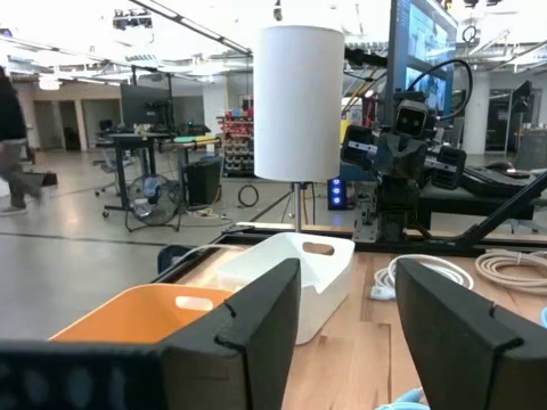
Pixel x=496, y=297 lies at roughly 18.7 in from the camera.
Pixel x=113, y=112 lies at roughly 218.6 in from the camera.
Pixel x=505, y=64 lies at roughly 162.3 in from the camera.
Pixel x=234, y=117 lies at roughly 183.4 in from the camera.
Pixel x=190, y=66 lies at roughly 198.4 in from the camera.
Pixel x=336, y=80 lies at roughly 23.3 in from the camera.
